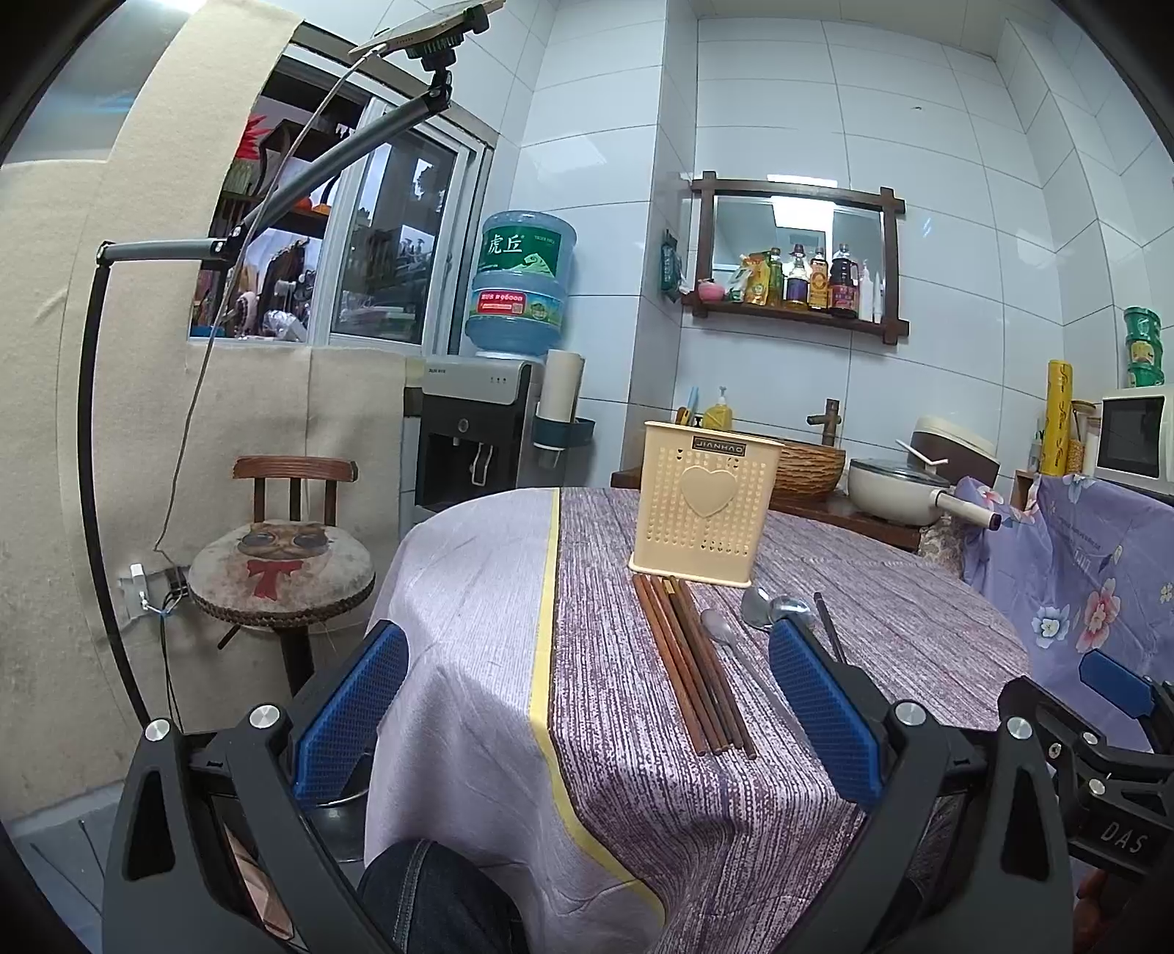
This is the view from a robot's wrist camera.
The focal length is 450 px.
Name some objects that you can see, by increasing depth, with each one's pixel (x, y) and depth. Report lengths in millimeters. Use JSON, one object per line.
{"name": "wooden chopstick", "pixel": [726, 698], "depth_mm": 250}
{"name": "wooden chopstick", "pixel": [695, 687], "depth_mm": 259}
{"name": "metal spoon", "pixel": [717, 627], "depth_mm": 350}
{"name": "wooden chopstick", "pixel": [646, 599], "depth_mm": 386}
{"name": "beige plastic basket", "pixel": [704, 499], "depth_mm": 432}
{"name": "wooden chair", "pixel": [290, 575], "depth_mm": 522}
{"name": "white cooking pot", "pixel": [894, 492], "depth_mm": 838}
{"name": "brown wicker basket", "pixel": [805, 470], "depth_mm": 976}
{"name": "white paper towel roll", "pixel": [563, 369], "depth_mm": 1001}
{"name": "blue water bottle", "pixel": [518, 296], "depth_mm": 1014}
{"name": "black water dispenser", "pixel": [478, 418], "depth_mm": 1039}
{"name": "wood framed mirror", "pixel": [739, 220], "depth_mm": 1307}

